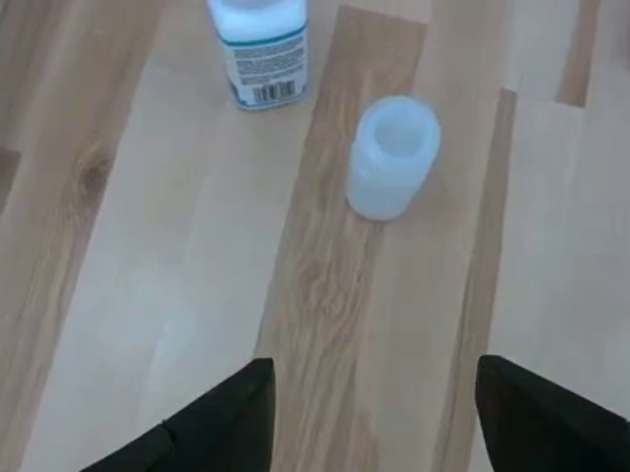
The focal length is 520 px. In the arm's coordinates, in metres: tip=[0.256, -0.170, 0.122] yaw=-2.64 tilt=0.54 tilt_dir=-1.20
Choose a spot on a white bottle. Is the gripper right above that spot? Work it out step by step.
White bottle: at (391, 154)
Going straight down, the gripper lands at: (329, 385)
Gap right in the image ≈ 0.018 m
Gap up in the image ≈ 0.083 m
Image right, in the arm's axes = (cos(yaw), sin(yaw)) = (cos(-2.64), sin(-2.64)) = (-0.877, -0.481)
Image up, in the arm's axes = (-sin(yaw), cos(yaw)) = (0.481, -0.877)
Move = gap right · image right + gap up · image up = 0.018 · (-0.877, -0.481) + 0.083 · (0.481, -0.877) = (0.024, -0.081) m
Goal = tip + move = (0.256, -0.170) + (0.024, -0.081) = (0.280, -0.251) m
Length of the move = √(0.024² + (-0.081)²) = 0.084 m
Lined up (within 0.02 m)? 0.084 ≥ 0.02, so no
